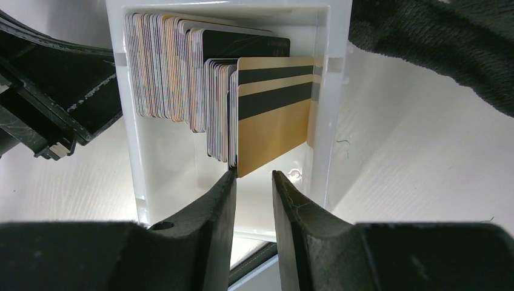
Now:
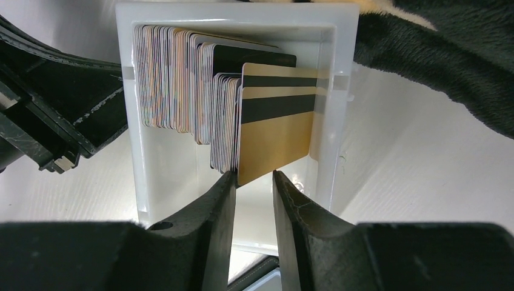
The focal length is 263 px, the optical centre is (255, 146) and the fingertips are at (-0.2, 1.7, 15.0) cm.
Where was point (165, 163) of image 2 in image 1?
[162, 152]
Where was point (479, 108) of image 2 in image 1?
[489, 90]
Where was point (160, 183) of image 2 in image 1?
[158, 172]
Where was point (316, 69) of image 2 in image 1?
[312, 57]
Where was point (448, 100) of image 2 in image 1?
[455, 85]
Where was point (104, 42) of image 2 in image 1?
[97, 27]
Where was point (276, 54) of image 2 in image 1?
[268, 38]
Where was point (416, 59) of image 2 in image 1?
[423, 39]
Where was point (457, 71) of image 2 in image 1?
[467, 51]
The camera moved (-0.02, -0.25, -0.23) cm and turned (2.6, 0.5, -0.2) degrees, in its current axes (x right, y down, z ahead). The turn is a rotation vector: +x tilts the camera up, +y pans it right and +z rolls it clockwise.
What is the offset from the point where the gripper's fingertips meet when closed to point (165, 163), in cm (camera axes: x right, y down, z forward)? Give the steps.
Match in image 1: (162, 152)
Lens distortion: small
Corrected for the turn = (162, 152) rotated by (-2.6, -0.5, 0.2) degrees = (159, 164)
Disparity in x = 159 − 165 = -6 px, too small to triangulate
Depth ≈ 18.2 cm
Right of the camera = (x − centre x) × depth ÷ focal length = (165 − 255) × 18.2 ÷ 263 = -6.2 cm
Down from the camera = (y − centre y) × depth ÷ focal length = (163 − 146) × 18.2 ÷ 263 = 1.2 cm
From the fingertips = (right, down, depth) − fingertips = (-6.2, 1.2, 18.2) − (-0.2, 1.7, 15.0) = (-6.0, -0.5, 3.2) cm
Between the fingers? no
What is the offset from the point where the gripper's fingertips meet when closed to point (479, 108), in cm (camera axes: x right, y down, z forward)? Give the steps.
Match in image 1: (489, 90)
Lens distortion: small
Corrected for the turn = (489, 90) rotated by (-2.6, -0.5, 0.2) degrees = (483, 104)
Disparity in x = 483 − 479 = 4 px, too small to triangulate
Depth ≈ 14.2 cm
Right of the camera ≈ 12.3 cm
Down from the camera ≈ -2.1 cm
From the fingertips = (right, down, depth) − fingertips = (12.3, -2.1, 14.2) − (-0.2, 1.7, 15.0) = (12.5, -3.8, -0.8) cm
Between the fingers? no
